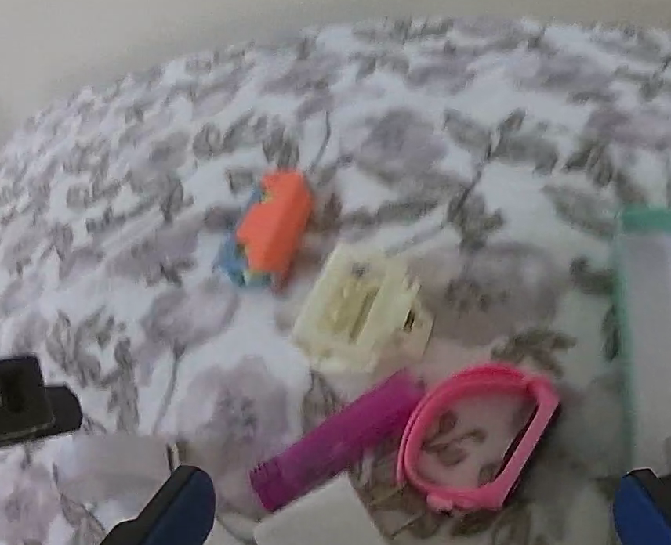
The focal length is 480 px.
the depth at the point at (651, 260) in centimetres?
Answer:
18.7cm
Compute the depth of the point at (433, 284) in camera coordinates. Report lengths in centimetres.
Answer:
22.4cm
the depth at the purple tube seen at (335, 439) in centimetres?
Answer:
18.5cm
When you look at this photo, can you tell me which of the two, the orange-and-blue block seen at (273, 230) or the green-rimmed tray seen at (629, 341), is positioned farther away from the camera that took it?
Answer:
the orange-and-blue block
